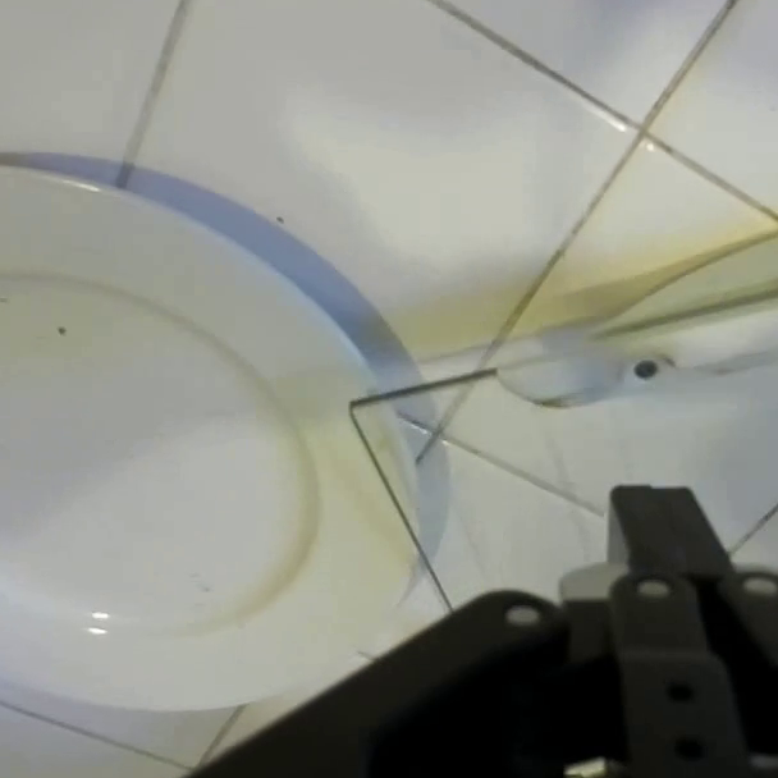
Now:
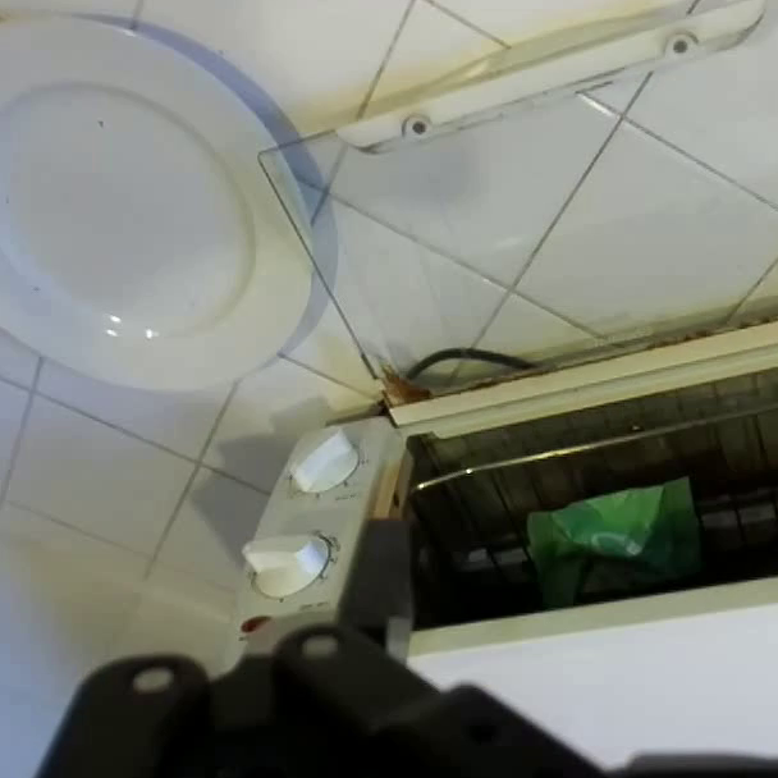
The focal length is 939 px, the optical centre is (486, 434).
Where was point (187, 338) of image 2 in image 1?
[193, 636]
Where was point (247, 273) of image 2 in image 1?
[300, 552]
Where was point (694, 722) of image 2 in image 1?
out of view
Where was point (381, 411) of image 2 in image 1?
hidden
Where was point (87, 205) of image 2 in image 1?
[35, 450]
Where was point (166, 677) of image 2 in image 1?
on the gripper
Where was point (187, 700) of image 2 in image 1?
on the gripper
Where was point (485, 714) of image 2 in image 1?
on the gripper
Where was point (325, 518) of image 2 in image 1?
out of view
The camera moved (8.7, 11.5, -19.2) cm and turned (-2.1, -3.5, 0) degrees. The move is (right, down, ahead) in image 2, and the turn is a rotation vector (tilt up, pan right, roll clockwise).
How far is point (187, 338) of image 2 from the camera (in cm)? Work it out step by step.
Same point in image 1: (193, 636)
Lens distortion: small
Without the rotation = (193, 636) rotated by (2.1, 3.5, 0) degrees = (257, 597)
Shift in y = 597 - 338 = 259 px
Pixels from centre = 597 - 434 = 163 px
Depth = (focal length * move down - pixels from centre * move ahead) / shift = (939 * 11.5 - 163 * (-19.2)) / 259 = (10798.5 - (-3129.6)) / 259 = 13928.1 / 259 = 53.8 cm
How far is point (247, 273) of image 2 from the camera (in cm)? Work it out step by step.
Same point in image 1: (300, 552)
Lens distortion: small
Without the rotation = (300, 552) rotated by (2.1, 3.5, 0) degrees = (360, 516)
Shift in y = 516 - 273 = 243 px
Pixels from centre = 516 - 434 = 82 px
Depth = (focal length * move down - pixels from centre * move ahead) / shift = (939 * 11.5 - 82 * (-19.2)) / 243 = (10798.5 - (-1574.4)) / 243 = 12372.9 / 243 = 50.9 cm
